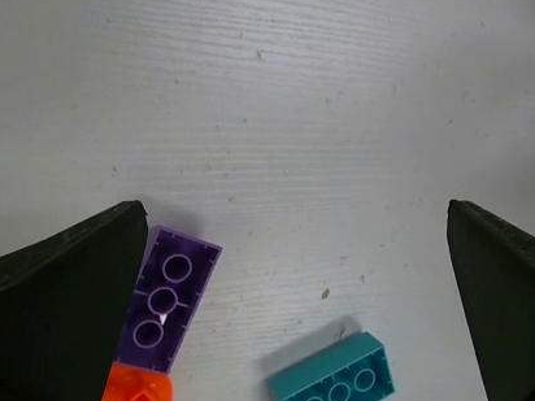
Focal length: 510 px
- If each half of the frame held a separate inventory, which half's inventory, left or right, would be missing the long purple plastic brick at column 181, row 260?
- right
- If the long purple plastic brick at column 181, row 260 got shoved away from the teal plastic brick at column 325, row 389, would it move to the right from the camera's view?
- no
